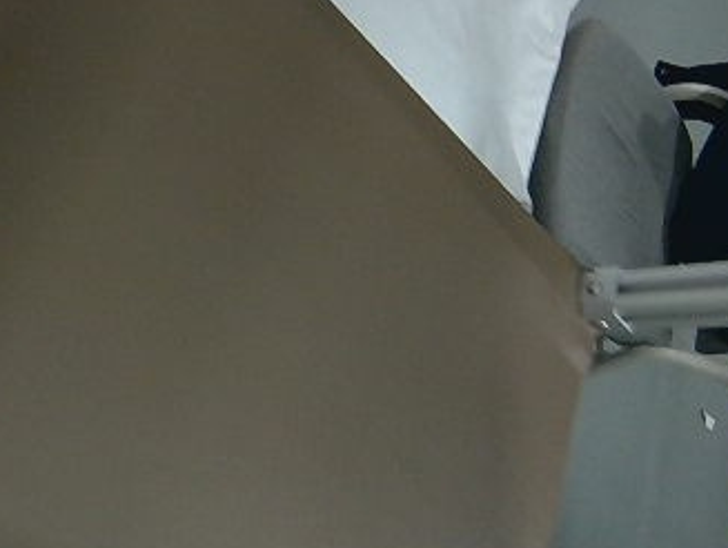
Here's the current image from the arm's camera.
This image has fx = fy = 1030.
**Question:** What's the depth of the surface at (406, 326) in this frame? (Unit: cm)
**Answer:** 57.0 centimeters

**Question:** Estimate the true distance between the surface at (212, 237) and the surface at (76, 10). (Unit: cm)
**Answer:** 11.9 centimeters

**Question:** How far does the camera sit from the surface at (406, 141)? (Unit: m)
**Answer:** 0.588 meters

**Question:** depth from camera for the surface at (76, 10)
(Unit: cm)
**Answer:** 41.8 centimeters

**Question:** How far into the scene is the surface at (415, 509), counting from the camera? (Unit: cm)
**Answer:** 56.0 centimeters

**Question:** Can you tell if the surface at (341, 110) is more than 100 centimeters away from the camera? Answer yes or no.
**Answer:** no

